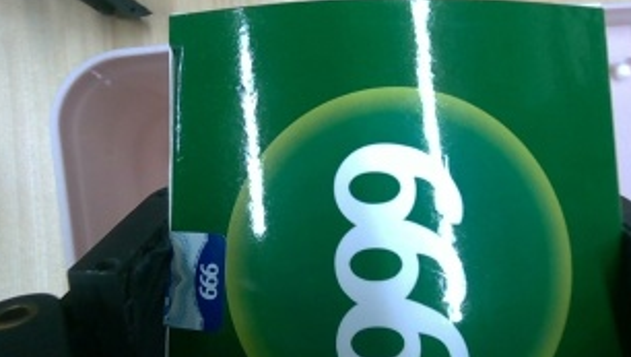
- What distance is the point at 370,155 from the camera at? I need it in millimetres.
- 72 millimetres
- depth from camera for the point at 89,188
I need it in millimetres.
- 169 millimetres
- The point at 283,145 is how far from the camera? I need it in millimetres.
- 73 millimetres
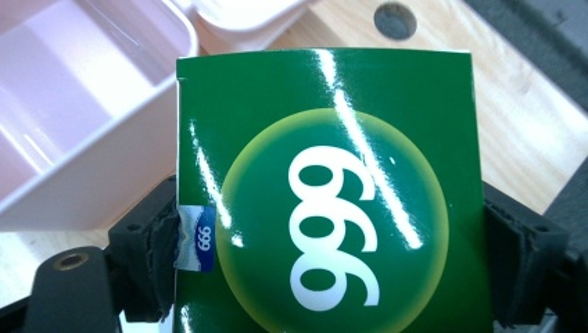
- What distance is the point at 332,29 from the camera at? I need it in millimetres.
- 323 millimetres
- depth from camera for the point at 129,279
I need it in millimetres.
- 65 millimetres
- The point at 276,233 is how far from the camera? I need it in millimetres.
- 73 millimetres
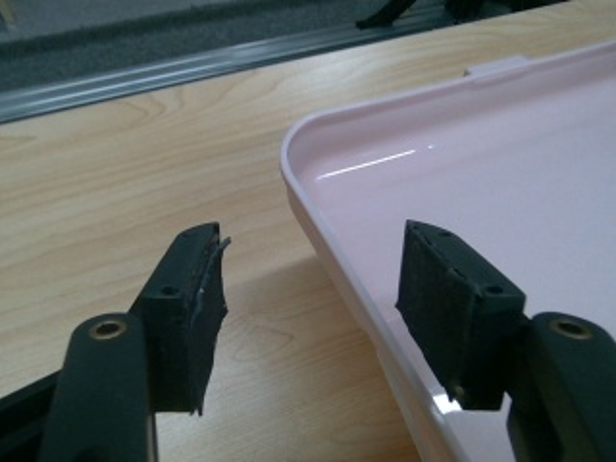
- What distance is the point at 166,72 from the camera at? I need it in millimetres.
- 1073 millimetres
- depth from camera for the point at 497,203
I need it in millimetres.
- 167 millimetres
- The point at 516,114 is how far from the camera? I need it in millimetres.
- 191 millimetres
